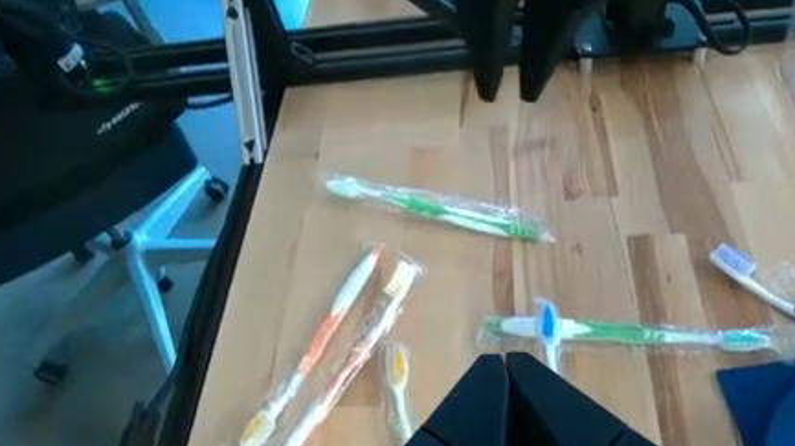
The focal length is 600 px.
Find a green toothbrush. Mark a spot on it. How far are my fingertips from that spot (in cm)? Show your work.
Where the fingertips would meet: at (514, 372), depth ≈ 10.9 cm
Green toothbrush: at (470, 215), depth ≈ 48.1 cm
Ahead = object depth − fingertip depth = 48.1 − 10.9 = 37.2 cm
Right of the fingertips ≈ 0.1 cm
Down from the fingertips ≈ -6.3 cm
Straight-line distance = √(ahead² + right² + down²) = √(37.2² + 0.1² + (-6.3)²) = 37.7 cm
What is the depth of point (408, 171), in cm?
52.4
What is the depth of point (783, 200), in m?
0.46
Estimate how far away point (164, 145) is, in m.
1.06
